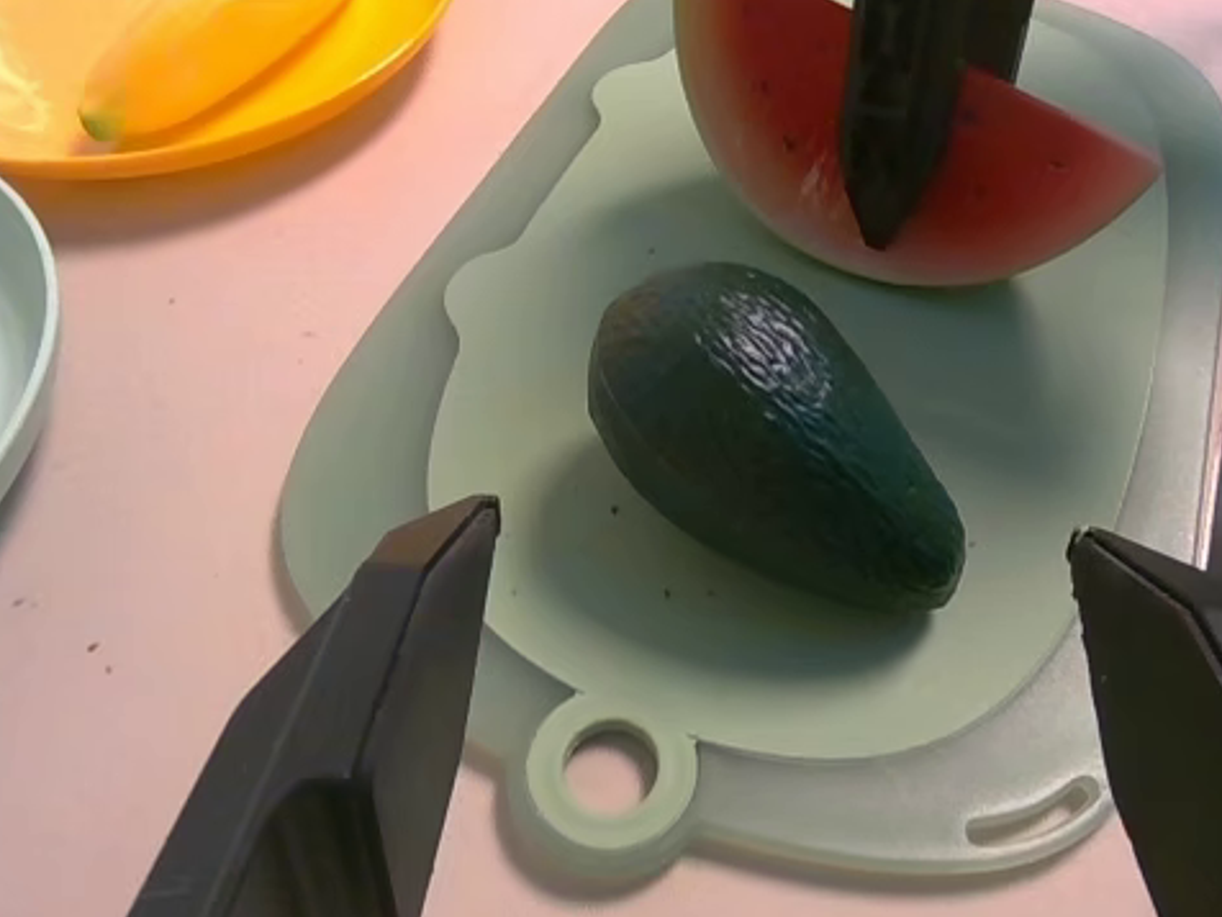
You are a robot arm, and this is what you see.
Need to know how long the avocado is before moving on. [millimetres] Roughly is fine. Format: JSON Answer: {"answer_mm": 79}
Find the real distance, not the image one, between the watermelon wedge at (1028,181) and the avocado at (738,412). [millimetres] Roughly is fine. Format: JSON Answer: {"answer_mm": 102}
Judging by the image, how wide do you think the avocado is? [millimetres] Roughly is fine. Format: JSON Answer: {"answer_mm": 45}
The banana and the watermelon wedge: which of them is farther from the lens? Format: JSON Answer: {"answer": "banana"}
